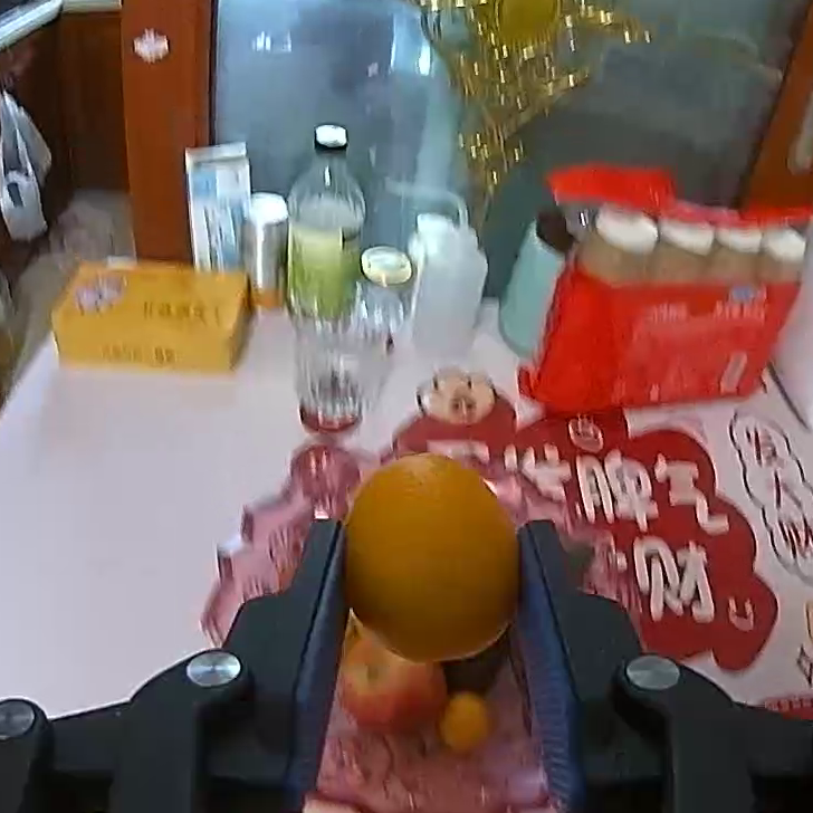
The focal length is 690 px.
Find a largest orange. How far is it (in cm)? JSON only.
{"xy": [428, 536], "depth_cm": 11.1}
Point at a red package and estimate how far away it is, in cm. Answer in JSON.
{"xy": [646, 344], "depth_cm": 60.7}
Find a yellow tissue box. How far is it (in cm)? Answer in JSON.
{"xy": [124, 314], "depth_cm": 59.9}
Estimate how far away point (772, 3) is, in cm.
57.7
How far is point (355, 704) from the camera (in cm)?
37.0
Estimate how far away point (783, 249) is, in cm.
60.7
